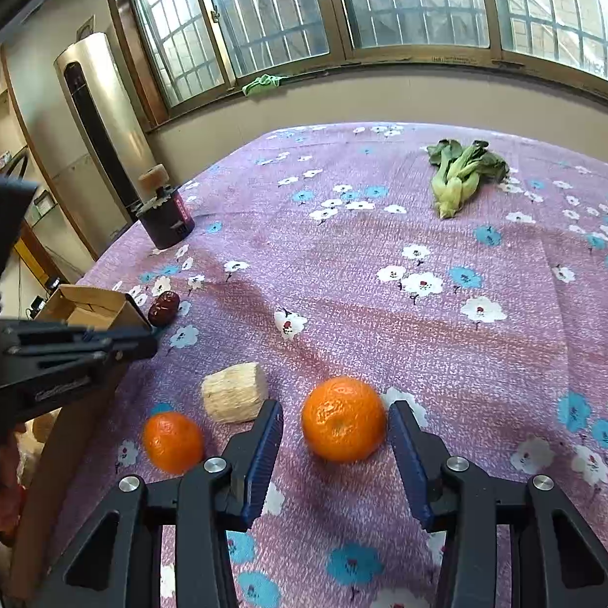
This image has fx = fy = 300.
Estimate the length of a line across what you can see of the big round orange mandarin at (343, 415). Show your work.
Actual size ≈ 3.7 cm
Edges: (343, 376), (343, 463)
Size in the image = 463 - 376 = 87 px
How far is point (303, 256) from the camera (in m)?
0.23
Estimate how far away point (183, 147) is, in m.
1.44
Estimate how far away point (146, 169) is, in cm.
136.5
